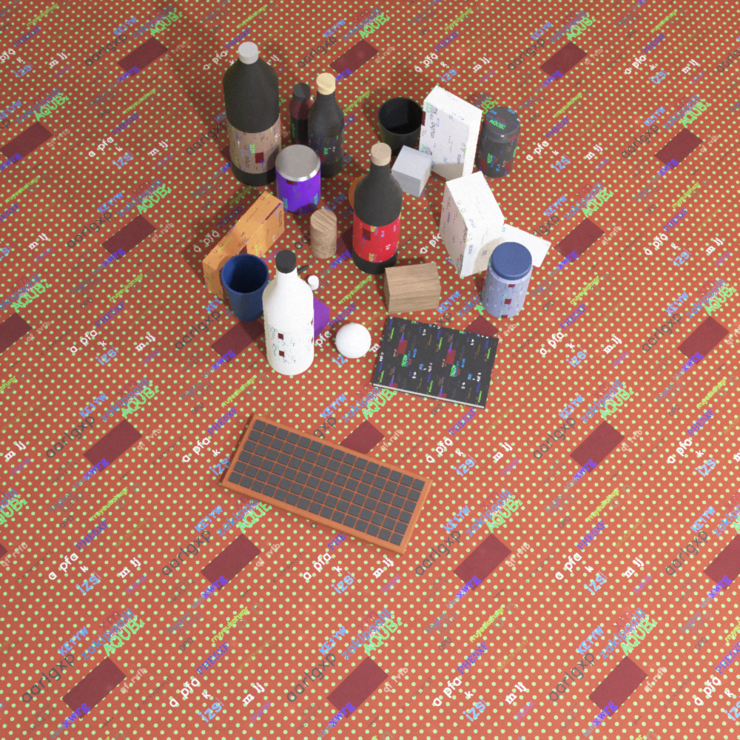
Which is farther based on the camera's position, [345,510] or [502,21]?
[502,21]

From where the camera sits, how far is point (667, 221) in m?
2.43

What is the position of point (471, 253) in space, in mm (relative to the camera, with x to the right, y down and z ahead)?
(164, -189, 2306)

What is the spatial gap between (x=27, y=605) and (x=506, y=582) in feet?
2.34

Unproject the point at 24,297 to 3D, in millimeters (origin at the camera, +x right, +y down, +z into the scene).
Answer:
(-567, -118, 2331)

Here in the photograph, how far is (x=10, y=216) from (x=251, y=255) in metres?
0.45

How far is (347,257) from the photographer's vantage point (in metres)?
2.38

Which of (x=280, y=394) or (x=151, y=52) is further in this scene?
(x=151, y=52)

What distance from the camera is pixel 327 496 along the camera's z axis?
2176mm

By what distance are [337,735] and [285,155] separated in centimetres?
93.2

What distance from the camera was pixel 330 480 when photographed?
218.5cm

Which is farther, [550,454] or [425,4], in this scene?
[425,4]

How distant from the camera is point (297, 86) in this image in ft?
7.79

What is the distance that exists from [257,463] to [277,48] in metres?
0.82

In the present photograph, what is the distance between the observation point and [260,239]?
2326mm

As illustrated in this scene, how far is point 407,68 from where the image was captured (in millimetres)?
2561

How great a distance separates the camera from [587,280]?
2375 mm
